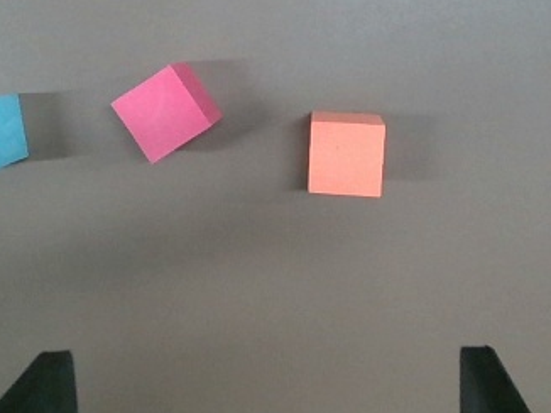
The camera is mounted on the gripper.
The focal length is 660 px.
- If I put my fingers on the left side of the orange block at pixel 345,141, from the camera's view, are they between the orange block at pixel 345,141 and the pinkish-red block at pixel 168,109? Format: JSON
- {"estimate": "yes"}
- In image coordinates where x increases rightward, what sign, negative or positive, does the horizontal displacement from the orange block at pixel 345,141 to the pinkish-red block at pixel 168,109 have? Format: JSON
- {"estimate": "negative"}
